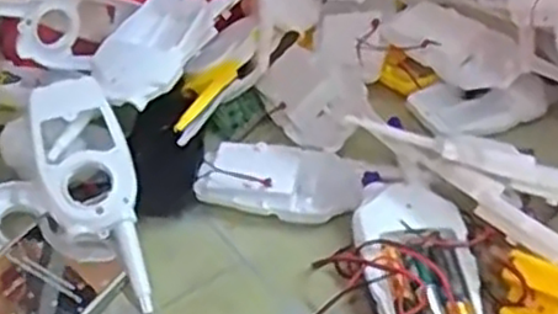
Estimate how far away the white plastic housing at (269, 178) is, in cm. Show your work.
Opposite edges: (199, 168), (362, 197)
True size ≈ 11.1 cm
Size in the image = √((362 − 199)² + (197 − 168)²) = 166 px
Focal length ≈ 800 px
Distance from the camera = focal length × true size / size in the image = 800 × 11.1 / 166 = 53.5 cm
